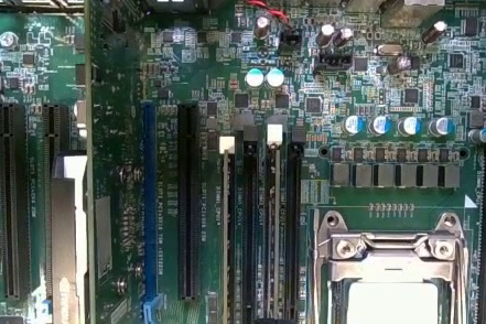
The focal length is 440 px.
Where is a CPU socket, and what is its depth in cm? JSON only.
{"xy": [395, 293], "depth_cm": 20.2}
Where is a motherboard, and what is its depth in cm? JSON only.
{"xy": [420, 73], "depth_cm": 20.2}
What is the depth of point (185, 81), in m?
0.201
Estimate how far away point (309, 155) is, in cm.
20.3
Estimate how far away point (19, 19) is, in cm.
19.9
